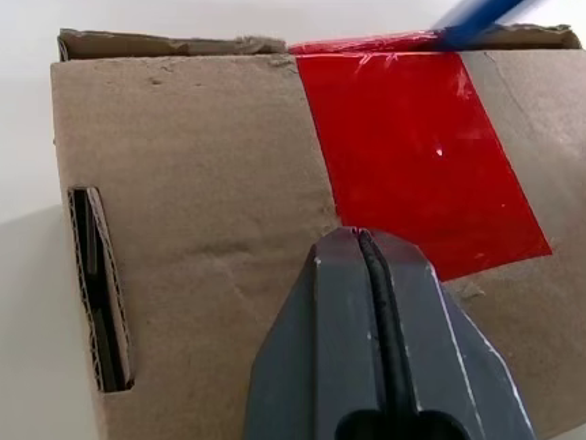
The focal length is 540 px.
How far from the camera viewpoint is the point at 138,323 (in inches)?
3.55

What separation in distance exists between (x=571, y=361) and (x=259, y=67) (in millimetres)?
91

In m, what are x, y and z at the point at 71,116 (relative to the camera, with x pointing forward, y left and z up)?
(0.106, 0.043, 0.020)

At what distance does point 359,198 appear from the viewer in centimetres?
11.2

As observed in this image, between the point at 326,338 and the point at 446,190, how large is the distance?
0.066 metres

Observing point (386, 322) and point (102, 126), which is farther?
point (102, 126)

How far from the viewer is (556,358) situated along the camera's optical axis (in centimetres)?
10.6

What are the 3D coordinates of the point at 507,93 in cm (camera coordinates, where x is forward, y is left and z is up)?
(13.7, -5.6, 3.3)

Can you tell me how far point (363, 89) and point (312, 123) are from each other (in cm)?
1.8

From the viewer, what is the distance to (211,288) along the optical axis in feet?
0.313

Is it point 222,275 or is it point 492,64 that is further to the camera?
point 492,64

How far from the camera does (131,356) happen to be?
8.8cm

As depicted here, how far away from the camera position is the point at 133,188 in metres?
0.101

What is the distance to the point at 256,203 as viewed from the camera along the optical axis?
10.5cm

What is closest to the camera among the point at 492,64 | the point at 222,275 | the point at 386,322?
the point at 386,322

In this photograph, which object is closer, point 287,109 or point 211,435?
point 211,435

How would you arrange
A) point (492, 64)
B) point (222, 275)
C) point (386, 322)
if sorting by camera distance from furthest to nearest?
1. point (492, 64)
2. point (222, 275)
3. point (386, 322)

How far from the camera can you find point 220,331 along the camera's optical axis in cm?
9.2

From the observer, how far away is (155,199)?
0.329 ft

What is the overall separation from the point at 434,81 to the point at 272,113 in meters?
0.045

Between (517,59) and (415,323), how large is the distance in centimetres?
10.9

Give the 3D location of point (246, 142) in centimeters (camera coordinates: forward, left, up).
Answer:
(11.0, 0.9, 1.6)
